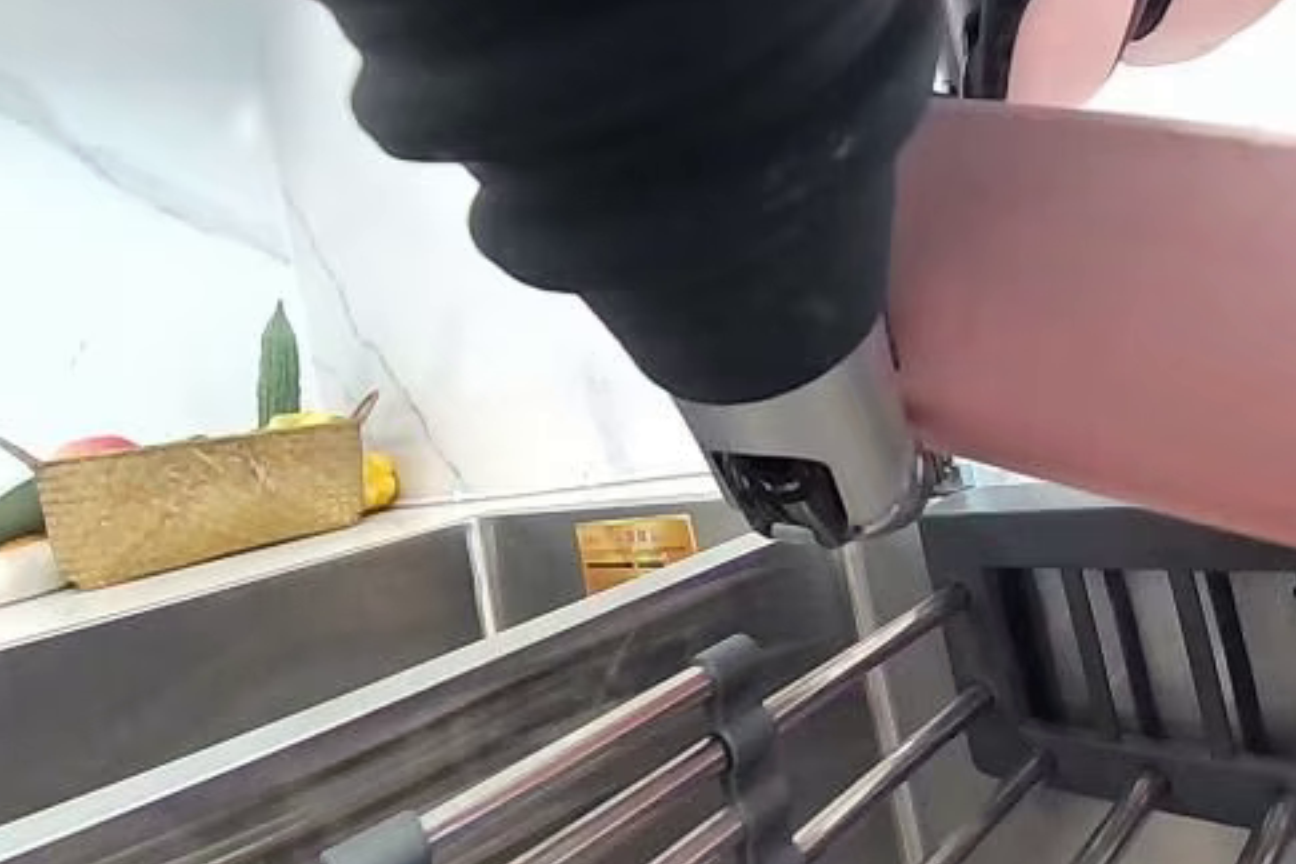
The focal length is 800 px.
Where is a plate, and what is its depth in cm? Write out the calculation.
Location: (1214, 334)
Edges: (1194, 520), (1250, 140)
Size in pixels = sqrt((1250 - 1194)**2 + (520 - 140)**2) = 384 px
True size ~ 4.3 cm
Depth = focal length * true size / size in pixels = 800 * 4.3 / 384 = 9.0 cm
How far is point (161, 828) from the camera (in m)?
0.173
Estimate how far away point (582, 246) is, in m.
0.067
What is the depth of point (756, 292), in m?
0.071
